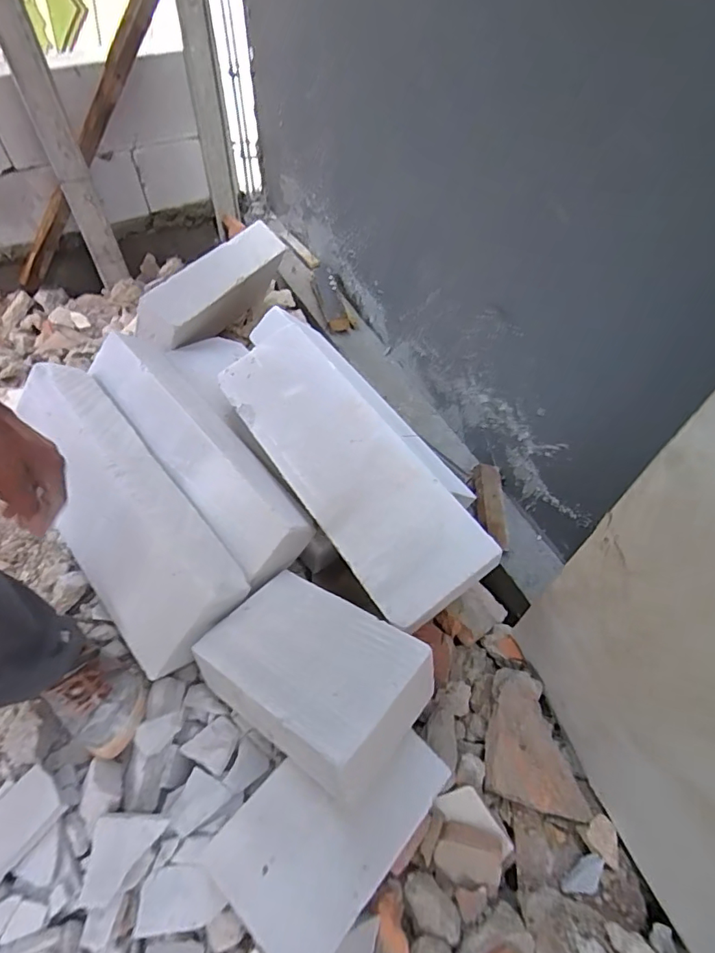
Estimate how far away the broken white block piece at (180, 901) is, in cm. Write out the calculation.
Endpoints: (138, 902), (227, 902)
Actual size ≈ 11.9 cm
Size in pixels = 227 - 138 = 89 px
Focal length ≈ 490 px
Depth = focal length * actual size / size in pixels = 490 * 11.9 / 89 = 65.5 cm
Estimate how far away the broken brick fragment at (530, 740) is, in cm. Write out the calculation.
Endpoints: (504, 668), (565, 820)
Actual size ≈ 27.7 cm
Size in pixels = sqrt((565 - 504)^2 + (820 - 668)^2) = 164 px
Depth = focal length * actual size / size in pixels = 490 * 27.7 / 164 = 82.8 cm
